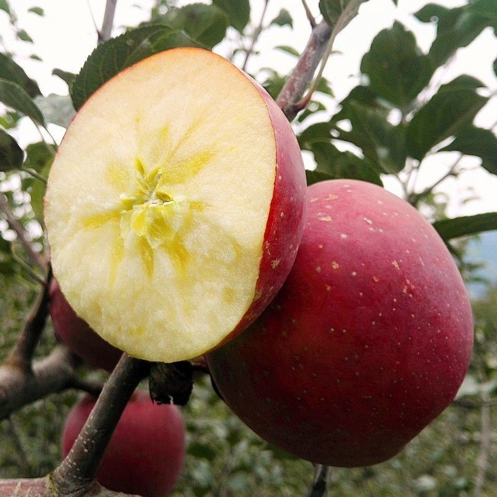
the halved apple seen at (x=174, y=204) real width: 3.2 inches
the whole red apple seen at (x=354, y=333) real width: 3.0 inches
the green leaf seen at (x=123, y=57) compared to the halved apple seen at (x=174, y=204), nearer: the halved apple
viewer distance to the whole red apple seen at (x=354, y=333): 9.1 inches
